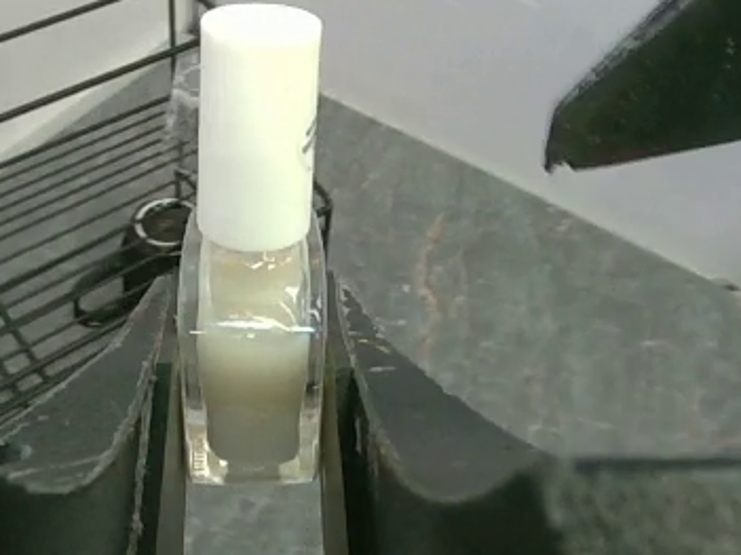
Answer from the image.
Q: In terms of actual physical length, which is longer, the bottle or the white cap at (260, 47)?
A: bottle
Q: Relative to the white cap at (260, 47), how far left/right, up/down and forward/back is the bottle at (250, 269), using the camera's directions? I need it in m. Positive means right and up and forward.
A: (-0.002, -0.028, 0.014)
